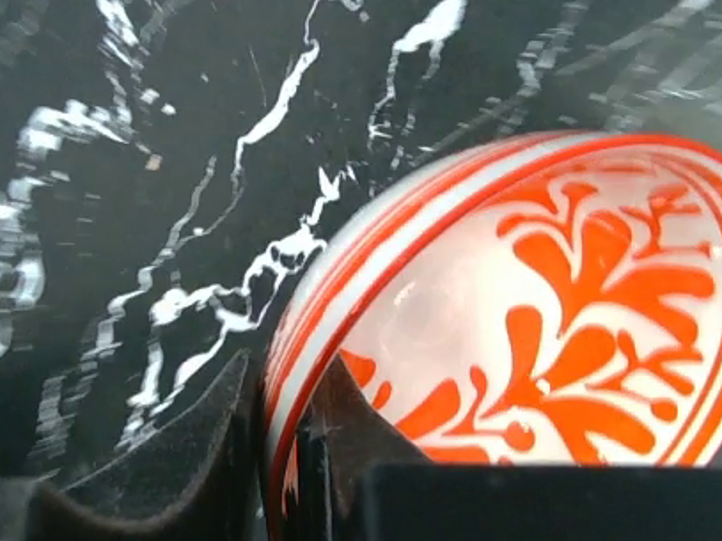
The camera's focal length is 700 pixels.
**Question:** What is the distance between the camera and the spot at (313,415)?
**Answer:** 10.5 centimeters

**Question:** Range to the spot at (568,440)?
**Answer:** 17.3 centimeters

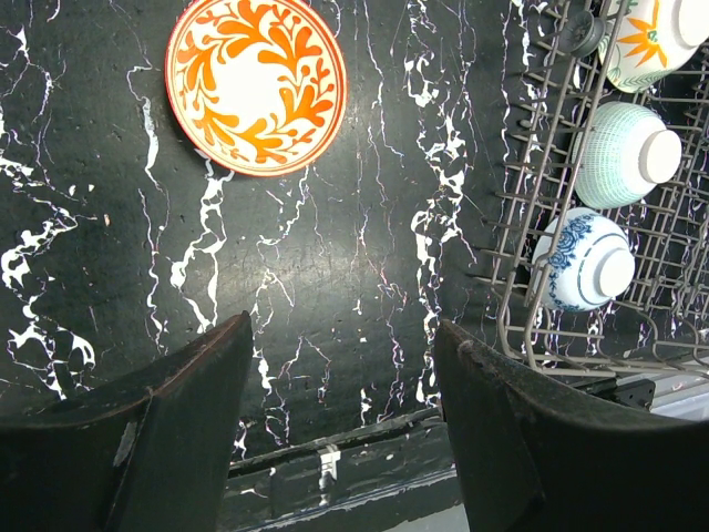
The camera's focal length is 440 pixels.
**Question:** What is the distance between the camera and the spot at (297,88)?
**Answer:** 31.7 centimeters

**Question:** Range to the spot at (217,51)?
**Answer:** 29.1 centimeters

